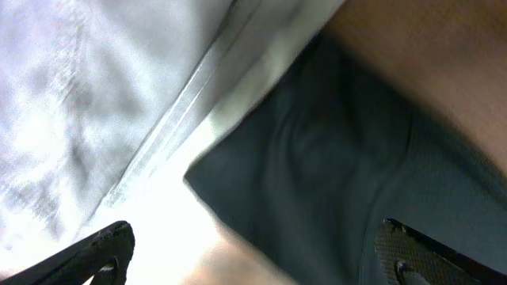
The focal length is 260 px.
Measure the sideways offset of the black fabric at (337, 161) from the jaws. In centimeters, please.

right 4.7 cm

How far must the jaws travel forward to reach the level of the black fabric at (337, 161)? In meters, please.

0.057 m

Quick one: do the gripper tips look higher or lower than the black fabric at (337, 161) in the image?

lower

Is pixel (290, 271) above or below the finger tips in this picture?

below

